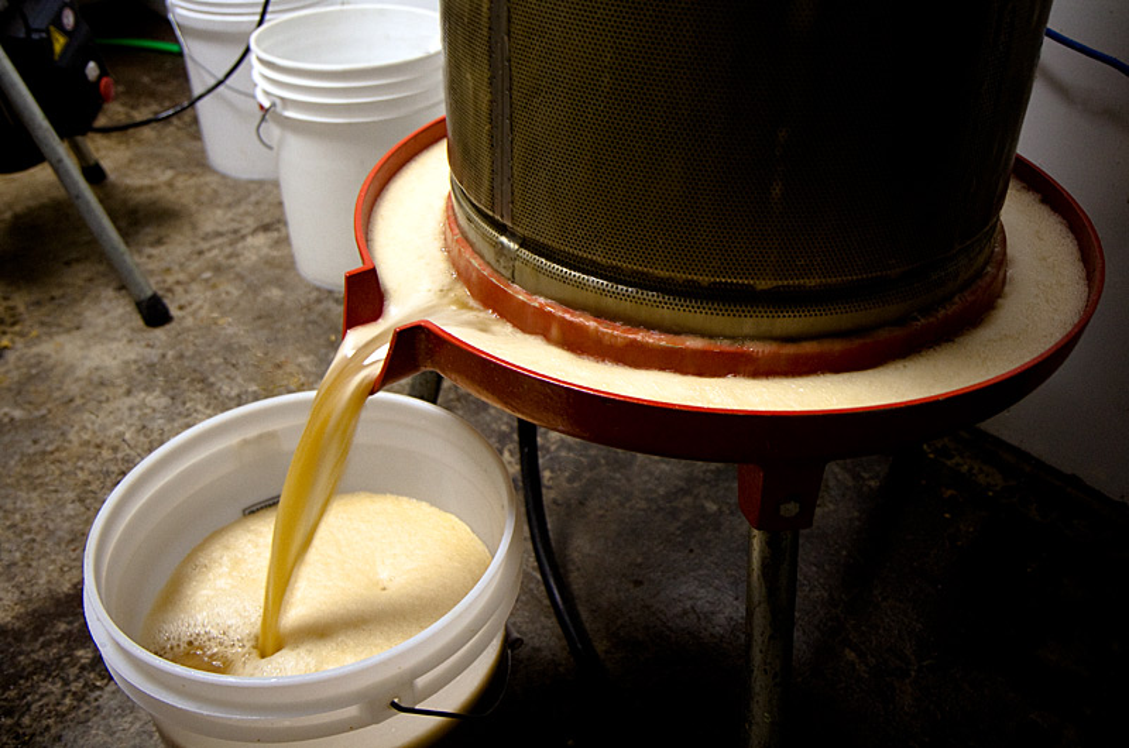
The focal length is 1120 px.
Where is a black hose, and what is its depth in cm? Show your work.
Pixel: (549, 558)
Edge pixels: (518, 419), (586, 676)
Size in the image = sqrt((586 - 518)^2 + (676 - 419)^2) = 266 px
Real size: about 21.2 cm
Depth = focal length * real size / size in the image = 1120 * 21.2 / 266 = 89.3 cm
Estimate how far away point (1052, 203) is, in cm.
72.3
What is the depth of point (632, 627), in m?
0.938
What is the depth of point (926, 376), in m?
0.597
